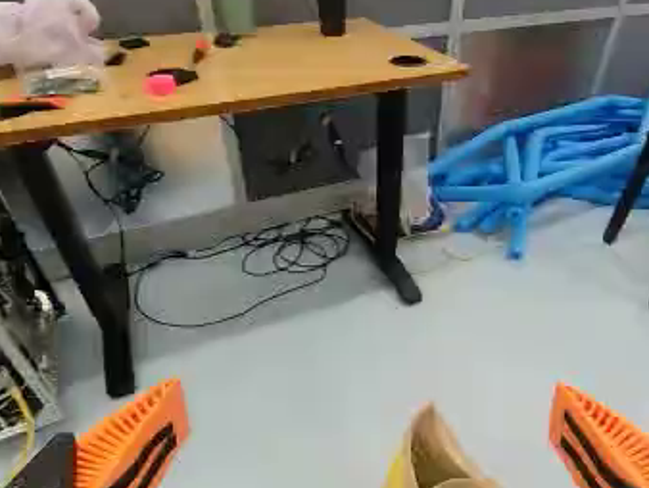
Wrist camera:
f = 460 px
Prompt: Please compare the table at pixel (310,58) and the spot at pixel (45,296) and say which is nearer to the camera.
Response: The table at pixel (310,58).

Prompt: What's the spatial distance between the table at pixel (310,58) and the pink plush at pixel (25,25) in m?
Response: 0.585 meters.

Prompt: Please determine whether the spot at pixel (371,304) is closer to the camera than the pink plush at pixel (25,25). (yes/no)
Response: No.

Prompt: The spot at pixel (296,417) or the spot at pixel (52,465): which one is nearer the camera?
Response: The spot at pixel (52,465).

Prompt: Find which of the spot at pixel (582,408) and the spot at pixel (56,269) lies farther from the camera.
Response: The spot at pixel (56,269).

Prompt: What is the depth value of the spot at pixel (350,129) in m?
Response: 1.744 meters.

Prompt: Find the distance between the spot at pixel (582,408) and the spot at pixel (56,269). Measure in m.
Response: 1.785 meters.

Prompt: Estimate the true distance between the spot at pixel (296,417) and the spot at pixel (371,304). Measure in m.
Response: 0.470 meters.

